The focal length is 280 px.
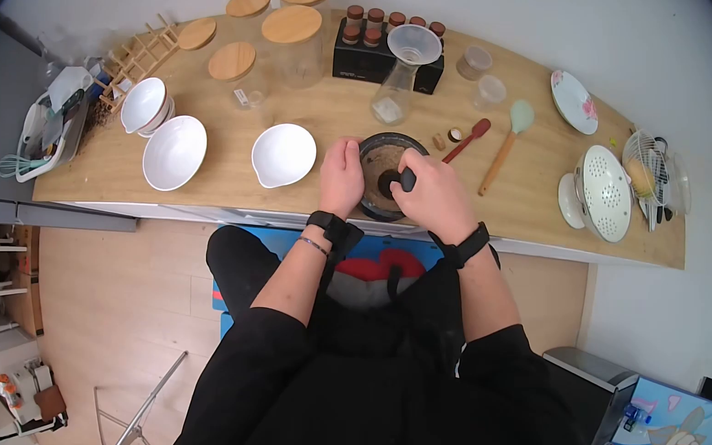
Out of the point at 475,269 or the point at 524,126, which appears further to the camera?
the point at 524,126

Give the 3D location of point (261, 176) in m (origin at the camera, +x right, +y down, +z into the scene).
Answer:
(-0.160, -0.081, 0.459)

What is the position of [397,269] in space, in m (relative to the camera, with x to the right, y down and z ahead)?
(0.095, 0.108, 0.633)

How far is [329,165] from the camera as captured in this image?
406 mm

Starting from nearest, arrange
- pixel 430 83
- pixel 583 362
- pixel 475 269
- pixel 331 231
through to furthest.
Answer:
pixel 475 269 → pixel 331 231 → pixel 430 83 → pixel 583 362

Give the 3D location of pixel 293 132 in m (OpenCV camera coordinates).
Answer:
(-0.109, -0.158, 0.466)

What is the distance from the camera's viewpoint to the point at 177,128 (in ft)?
1.440

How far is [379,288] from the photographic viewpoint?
600mm

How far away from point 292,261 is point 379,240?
29.62 inches

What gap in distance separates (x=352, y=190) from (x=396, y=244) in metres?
0.754

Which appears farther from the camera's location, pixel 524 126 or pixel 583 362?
pixel 583 362

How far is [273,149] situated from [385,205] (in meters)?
0.214

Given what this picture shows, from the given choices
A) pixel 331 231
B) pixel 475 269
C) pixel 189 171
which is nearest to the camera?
pixel 475 269

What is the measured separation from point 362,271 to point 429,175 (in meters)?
0.370

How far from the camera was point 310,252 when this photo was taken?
36.5 centimetres

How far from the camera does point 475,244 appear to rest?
0.318m

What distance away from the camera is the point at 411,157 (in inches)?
13.42

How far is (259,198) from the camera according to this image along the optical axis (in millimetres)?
497

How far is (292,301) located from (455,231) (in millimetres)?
220

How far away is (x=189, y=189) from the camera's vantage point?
489 mm

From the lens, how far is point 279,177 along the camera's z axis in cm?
45.7

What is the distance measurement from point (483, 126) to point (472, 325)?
42.3 centimetres

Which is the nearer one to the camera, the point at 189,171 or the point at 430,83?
the point at 189,171
